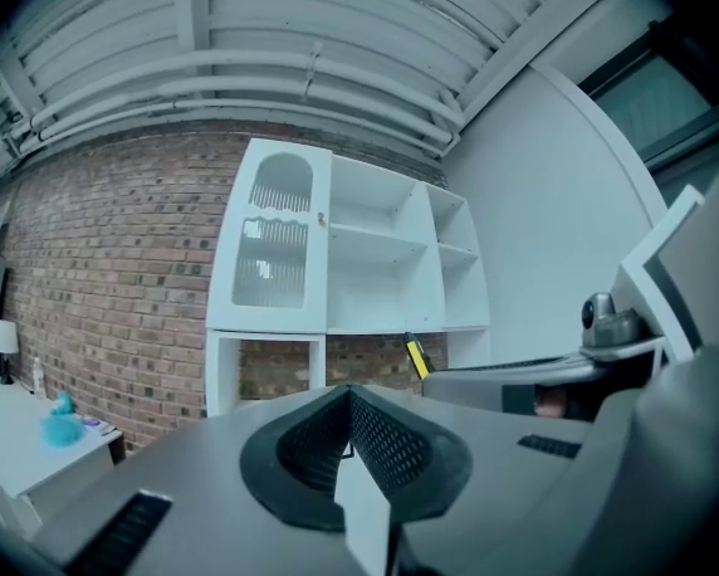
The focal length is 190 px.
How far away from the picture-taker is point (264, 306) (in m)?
0.43

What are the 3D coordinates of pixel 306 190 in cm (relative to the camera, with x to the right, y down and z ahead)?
(-16.4, -30.8, 54.8)

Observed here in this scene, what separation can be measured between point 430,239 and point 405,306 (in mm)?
295

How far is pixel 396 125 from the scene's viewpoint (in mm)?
1062

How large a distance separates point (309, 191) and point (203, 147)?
887 millimetres

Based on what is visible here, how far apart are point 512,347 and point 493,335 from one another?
13.9 centimetres

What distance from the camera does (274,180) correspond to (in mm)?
519

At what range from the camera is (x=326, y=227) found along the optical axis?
53.5cm

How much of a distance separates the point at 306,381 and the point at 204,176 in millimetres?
1107

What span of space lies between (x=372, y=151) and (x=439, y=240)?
0.77 m

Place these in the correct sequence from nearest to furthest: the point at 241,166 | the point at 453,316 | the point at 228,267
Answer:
the point at 228,267 → the point at 241,166 → the point at 453,316

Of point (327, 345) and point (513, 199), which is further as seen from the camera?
point (513, 199)

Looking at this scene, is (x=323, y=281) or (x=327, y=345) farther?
(x=327, y=345)

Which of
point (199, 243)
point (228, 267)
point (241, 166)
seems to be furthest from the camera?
point (199, 243)

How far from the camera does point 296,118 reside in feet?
3.18

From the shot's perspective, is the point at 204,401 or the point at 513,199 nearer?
the point at 204,401

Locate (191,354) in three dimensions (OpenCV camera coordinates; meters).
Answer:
(-0.649, 0.257, 0.562)

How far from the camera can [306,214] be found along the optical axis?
1.711 feet

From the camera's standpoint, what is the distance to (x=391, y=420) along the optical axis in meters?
0.07

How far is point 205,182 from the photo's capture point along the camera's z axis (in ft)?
2.32

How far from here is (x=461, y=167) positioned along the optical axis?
1.24m

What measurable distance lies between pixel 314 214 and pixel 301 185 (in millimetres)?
123

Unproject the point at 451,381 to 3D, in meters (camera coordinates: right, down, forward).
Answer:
(0.055, 0.055, 0.100)
